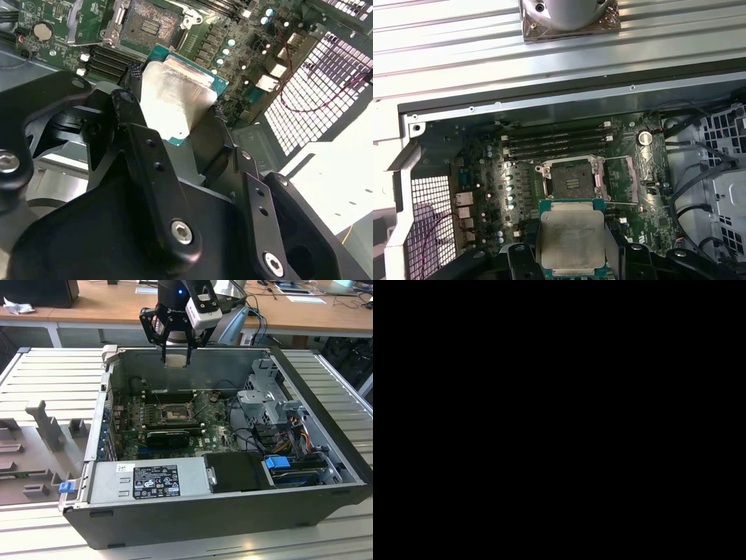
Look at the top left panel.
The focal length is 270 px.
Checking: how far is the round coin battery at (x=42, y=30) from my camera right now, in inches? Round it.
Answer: That's 12 inches.
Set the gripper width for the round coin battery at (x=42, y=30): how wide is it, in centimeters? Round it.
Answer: Close to 2 centimeters.
